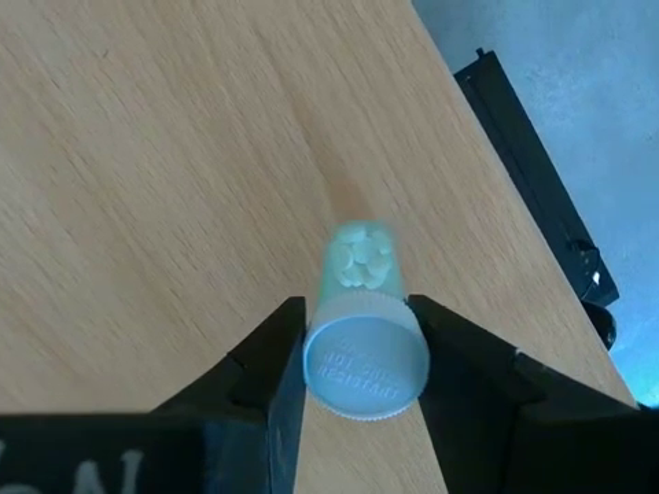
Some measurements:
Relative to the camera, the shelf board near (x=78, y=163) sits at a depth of 13.4 cm.
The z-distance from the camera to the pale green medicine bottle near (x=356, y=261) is 12.6 cm.
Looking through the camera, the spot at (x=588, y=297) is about 69.7 cm away.
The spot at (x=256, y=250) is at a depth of 14.5 cm.
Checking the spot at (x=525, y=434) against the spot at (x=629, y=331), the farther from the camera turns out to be the spot at (x=629, y=331).
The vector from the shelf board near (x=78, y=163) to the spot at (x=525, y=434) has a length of 13.8 cm.
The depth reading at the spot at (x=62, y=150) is 13.3 cm.
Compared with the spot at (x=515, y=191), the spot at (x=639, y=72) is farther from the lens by 102.3 cm.
